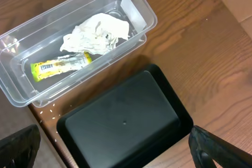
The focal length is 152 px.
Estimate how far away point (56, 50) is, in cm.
37.5
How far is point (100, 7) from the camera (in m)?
0.386
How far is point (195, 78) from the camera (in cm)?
40.7
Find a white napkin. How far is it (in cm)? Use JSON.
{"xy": [97, 32], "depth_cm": 37.1}
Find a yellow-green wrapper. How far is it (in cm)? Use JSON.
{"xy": [60, 65], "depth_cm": 34.6}
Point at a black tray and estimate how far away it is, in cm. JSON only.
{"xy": [123, 117], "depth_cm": 37.4}
